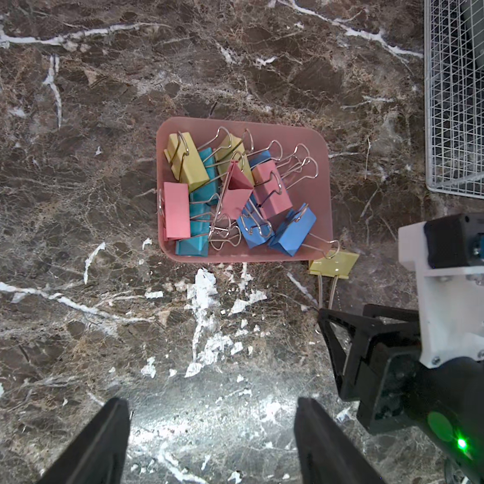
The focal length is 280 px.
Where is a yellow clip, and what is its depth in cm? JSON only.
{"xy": [183, 157], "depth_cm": 27.8}
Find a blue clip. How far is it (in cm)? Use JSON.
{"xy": [293, 231], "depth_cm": 29.8}
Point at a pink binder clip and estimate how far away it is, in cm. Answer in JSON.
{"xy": [236, 192], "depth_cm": 28.0}
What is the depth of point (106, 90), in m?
0.30
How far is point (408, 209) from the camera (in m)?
0.37
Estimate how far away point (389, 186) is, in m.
0.37
